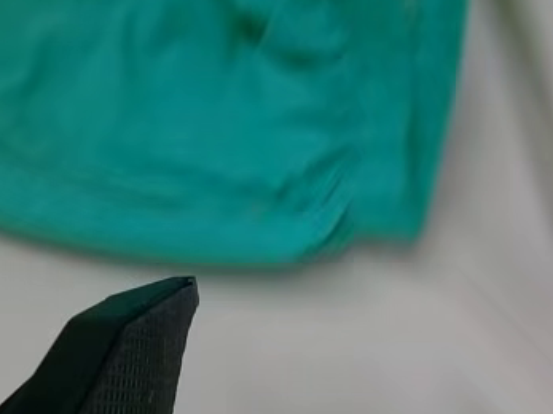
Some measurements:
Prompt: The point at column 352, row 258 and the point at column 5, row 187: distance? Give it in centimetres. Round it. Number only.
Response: 12

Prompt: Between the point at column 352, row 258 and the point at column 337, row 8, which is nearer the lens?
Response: point at column 352, row 258

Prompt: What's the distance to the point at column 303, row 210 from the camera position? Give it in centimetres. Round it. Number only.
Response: 23

